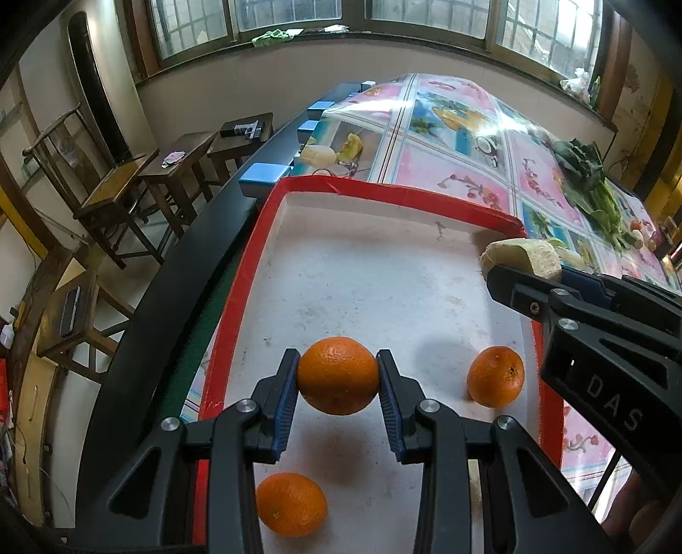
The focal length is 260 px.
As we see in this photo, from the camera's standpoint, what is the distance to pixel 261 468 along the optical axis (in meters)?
0.111

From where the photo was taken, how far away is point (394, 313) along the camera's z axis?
15.5cm

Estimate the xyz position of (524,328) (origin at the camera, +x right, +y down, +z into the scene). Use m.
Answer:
(0.131, 0.028, 0.149)

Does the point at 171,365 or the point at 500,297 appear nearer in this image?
the point at 500,297

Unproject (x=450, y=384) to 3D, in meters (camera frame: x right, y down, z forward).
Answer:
(0.065, 0.055, 0.134)

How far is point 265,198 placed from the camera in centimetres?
20.5

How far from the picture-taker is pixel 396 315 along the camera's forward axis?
0.507ft

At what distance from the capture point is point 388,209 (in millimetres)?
185

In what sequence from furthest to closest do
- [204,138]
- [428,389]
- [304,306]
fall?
[204,138] → [304,306] → [428,389]

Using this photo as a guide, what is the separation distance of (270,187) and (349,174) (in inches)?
2.59

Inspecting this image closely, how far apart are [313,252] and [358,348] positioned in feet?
0.298

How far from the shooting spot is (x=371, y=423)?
0.125m

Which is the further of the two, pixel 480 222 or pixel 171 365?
pixel 480 222

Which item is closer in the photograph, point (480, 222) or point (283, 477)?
point (283, 477)

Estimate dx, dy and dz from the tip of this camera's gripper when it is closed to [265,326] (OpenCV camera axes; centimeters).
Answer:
(-4.2, -1.2, 1.9)

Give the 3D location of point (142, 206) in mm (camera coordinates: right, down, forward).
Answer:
(-1236, -517, 1260)

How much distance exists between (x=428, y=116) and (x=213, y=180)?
1336 mm

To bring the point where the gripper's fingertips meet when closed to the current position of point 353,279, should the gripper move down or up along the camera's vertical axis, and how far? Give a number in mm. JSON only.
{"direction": "up", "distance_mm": 40}

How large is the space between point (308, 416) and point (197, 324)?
10.3 cm

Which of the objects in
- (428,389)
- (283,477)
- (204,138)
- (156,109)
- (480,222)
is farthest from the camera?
(156,109)

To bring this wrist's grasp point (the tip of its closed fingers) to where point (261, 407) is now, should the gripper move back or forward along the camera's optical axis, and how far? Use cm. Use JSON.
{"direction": "back", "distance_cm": 5.6}

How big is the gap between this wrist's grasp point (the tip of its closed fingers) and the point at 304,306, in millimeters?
40

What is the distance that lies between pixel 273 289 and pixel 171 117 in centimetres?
163.2

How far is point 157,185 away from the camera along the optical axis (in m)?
0.884

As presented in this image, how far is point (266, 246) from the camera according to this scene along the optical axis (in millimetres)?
165

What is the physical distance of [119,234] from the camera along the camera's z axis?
3.911 feet

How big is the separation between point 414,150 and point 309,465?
260 mm
